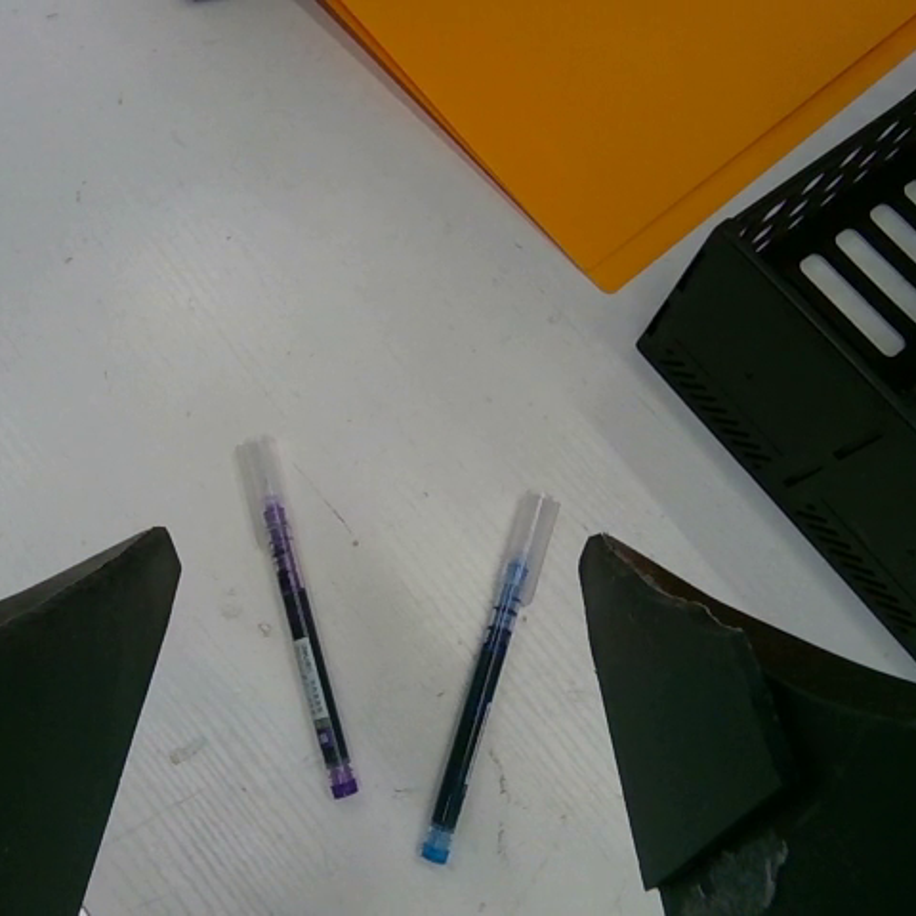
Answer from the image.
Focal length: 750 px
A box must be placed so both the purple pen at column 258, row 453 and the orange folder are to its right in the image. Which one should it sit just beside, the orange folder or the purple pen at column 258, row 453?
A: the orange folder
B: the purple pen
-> B
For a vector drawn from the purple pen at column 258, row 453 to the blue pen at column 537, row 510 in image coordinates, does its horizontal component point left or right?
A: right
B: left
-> A
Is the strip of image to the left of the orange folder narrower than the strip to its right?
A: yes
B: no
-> B
